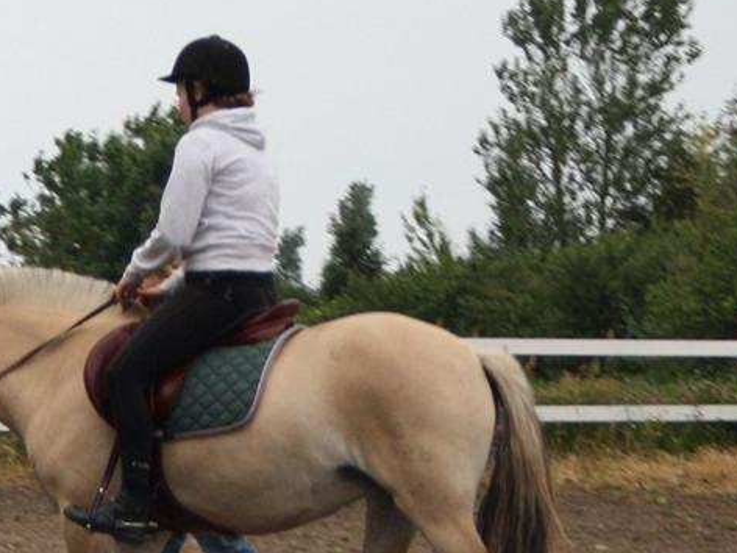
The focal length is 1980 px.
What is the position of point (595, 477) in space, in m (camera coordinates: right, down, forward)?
(1.88, 1.67, 16.59)

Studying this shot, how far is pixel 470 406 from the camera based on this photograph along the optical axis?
6.81m

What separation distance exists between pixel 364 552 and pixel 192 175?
1513 millimetres

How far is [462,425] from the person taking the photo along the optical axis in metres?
6.77

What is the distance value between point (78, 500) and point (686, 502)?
29.0 ft

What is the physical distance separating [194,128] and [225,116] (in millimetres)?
119

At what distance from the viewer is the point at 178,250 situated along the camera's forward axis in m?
6.93

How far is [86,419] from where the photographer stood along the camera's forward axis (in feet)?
23.6

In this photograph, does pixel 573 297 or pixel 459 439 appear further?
pixel 573 297

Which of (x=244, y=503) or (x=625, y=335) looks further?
(x=625, y=335)

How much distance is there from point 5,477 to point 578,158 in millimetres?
41473

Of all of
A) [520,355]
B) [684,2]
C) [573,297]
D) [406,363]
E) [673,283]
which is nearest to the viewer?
[406,363]

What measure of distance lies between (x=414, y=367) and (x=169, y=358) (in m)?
0.87

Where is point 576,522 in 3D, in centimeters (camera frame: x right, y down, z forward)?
(144, 171, 1386)

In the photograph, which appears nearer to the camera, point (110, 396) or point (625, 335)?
point (110, 396)

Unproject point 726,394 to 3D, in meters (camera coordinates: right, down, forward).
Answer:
(3.24, 1.08, 18.33)

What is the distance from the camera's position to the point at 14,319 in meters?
7.71

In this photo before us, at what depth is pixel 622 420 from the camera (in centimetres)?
1795

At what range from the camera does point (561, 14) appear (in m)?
58.1

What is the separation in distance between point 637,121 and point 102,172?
20.2 metres

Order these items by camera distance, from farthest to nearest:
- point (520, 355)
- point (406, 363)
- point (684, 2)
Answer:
point (684, 2) > point (520, 355) > point (406, 363)

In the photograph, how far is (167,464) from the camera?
6951 millimetres

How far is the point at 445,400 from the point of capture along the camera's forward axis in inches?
265
